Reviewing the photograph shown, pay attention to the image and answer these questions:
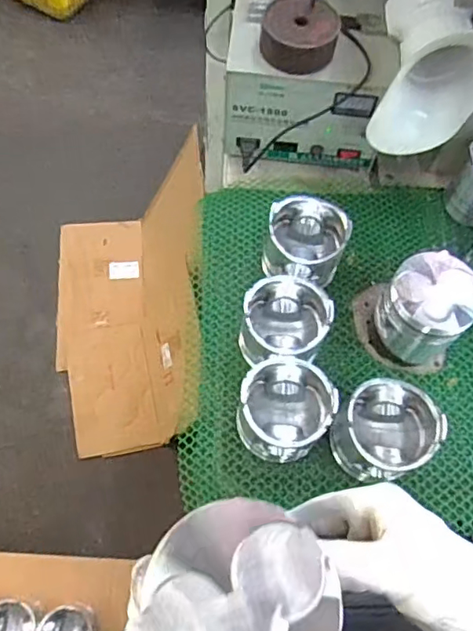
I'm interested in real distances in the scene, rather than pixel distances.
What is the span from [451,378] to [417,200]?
263 millimetres

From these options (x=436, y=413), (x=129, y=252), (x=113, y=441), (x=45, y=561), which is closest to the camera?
(x=436, y=413)

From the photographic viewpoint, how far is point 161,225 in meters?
1.55

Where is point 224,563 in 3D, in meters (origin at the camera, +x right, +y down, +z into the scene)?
(-0.006, 0.117, 0.256)

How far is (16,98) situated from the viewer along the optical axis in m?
1.95

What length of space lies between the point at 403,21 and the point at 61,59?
166.0 centimetres

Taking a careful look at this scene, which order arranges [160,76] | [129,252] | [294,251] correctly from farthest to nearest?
[160,76]
[129,252]
[294,251]

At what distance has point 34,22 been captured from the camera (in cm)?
200.2

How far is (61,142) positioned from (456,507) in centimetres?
173.8

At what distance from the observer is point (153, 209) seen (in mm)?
1560

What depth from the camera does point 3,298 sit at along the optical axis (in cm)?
150.4

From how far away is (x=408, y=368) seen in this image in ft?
2.11

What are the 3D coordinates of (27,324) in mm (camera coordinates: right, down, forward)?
(-573, 24, 1496)

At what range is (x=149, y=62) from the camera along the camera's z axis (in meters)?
1.96

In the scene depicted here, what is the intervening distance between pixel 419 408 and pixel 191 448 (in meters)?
0.24

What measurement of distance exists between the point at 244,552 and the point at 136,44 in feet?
6.82

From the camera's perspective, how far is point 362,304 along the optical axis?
26.67 inches

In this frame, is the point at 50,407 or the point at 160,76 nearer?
the point at 50,407

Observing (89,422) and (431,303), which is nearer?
(431,303)

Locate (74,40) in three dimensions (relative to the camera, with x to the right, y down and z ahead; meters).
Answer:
(-0.588, -0.996, 2.008)

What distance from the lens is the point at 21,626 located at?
0.94 meters

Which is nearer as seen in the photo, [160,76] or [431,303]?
[431,303]

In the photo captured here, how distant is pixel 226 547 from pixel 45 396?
126.4 cm
